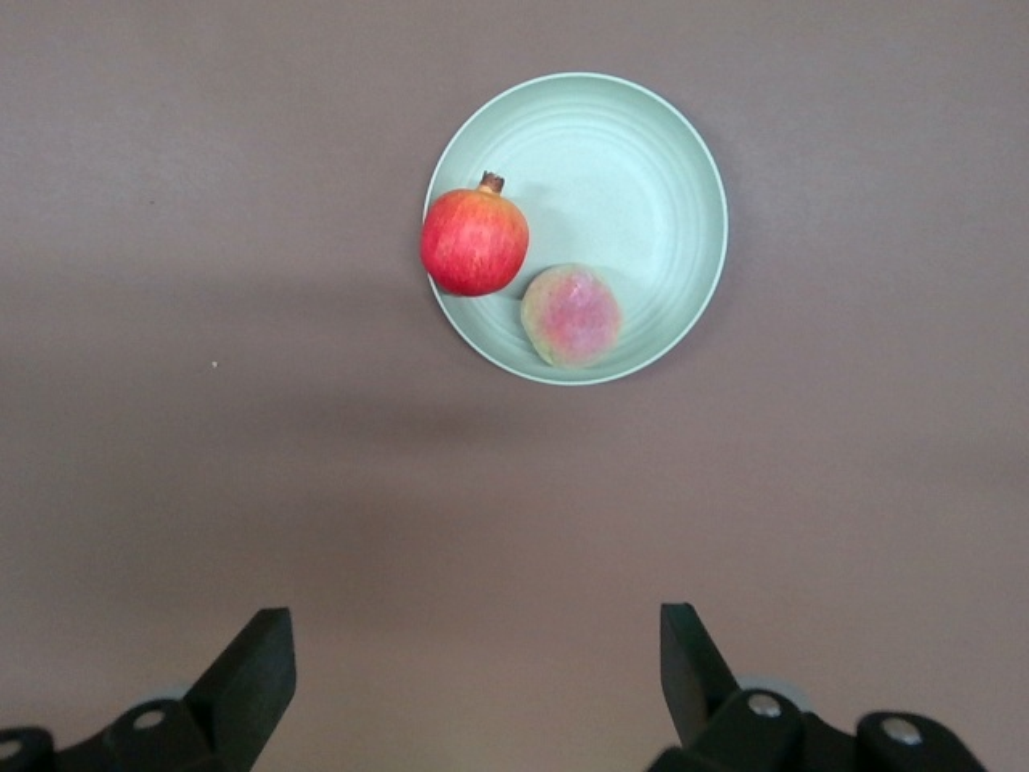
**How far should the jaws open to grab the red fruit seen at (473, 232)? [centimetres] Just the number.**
7.9

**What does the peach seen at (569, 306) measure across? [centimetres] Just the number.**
6.8

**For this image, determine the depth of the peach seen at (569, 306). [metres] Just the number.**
0.444

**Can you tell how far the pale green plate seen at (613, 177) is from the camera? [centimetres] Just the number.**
46.6

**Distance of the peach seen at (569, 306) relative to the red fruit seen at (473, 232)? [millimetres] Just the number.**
86

